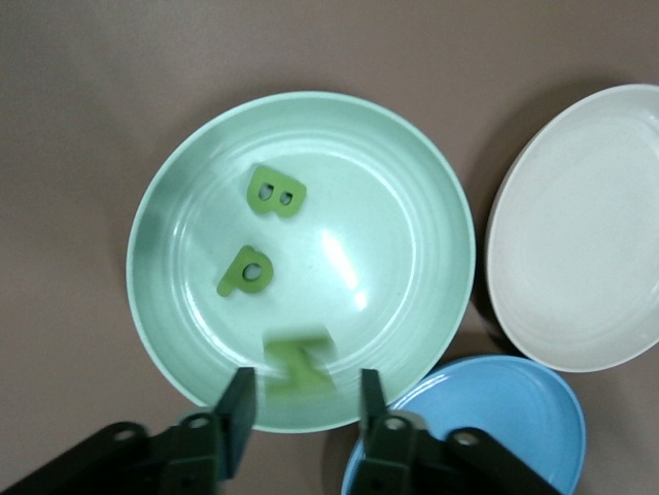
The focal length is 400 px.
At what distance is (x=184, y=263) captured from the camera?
0.741 feet

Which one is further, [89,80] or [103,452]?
[89,80]

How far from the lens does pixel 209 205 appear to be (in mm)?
223

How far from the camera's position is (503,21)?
9.70 inches

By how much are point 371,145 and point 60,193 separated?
171mm

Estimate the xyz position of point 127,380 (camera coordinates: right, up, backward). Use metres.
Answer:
(-0.126, -0.078, -0.242)

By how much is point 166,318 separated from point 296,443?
13.3cm

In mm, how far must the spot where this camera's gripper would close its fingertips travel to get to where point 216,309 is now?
99

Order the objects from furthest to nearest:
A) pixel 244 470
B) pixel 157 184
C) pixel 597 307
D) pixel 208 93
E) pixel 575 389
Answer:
1. pixel 575 389
2. pixel 597 307
3. pixel 244 470
4. pixel 208 93
5. pixel 157 184

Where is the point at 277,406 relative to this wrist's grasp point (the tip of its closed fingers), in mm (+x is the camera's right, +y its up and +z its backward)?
(-24, -35, -86)

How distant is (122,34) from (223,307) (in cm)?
15.5

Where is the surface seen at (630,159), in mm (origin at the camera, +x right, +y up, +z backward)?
(214, 66, -283)

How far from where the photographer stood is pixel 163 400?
0.822 feet

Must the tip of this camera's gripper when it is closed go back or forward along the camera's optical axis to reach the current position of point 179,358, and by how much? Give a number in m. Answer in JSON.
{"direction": "forward", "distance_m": 0.062}

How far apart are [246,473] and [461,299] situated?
190 mm

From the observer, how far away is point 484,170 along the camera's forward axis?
26.7 centimetres

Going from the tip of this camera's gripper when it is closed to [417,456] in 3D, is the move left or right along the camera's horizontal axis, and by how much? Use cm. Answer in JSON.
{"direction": "right", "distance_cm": 3.2}

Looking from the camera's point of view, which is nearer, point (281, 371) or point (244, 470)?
point (281, 371)

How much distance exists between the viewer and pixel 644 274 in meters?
0.313

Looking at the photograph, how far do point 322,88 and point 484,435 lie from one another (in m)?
0.195

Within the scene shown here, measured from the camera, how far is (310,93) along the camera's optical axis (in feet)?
0.661

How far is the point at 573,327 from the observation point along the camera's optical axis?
307mm

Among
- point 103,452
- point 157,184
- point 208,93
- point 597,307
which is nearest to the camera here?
point 103,452

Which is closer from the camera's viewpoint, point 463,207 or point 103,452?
point 103,452

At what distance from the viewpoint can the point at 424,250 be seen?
0.835 ft

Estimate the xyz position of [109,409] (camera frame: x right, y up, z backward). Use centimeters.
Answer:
(-13.7, -9.7, -24.4)

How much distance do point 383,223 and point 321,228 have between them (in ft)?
0.129
